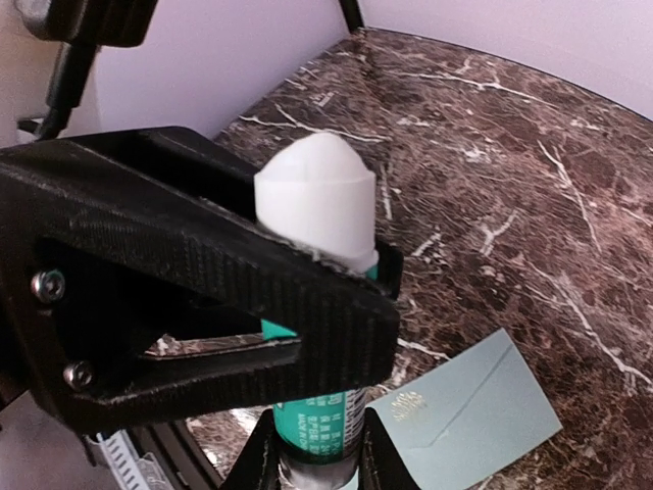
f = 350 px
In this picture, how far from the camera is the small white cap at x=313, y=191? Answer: It's roughly 2.1in from the lens.
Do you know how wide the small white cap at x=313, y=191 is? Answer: Somewhere near 0.8in.
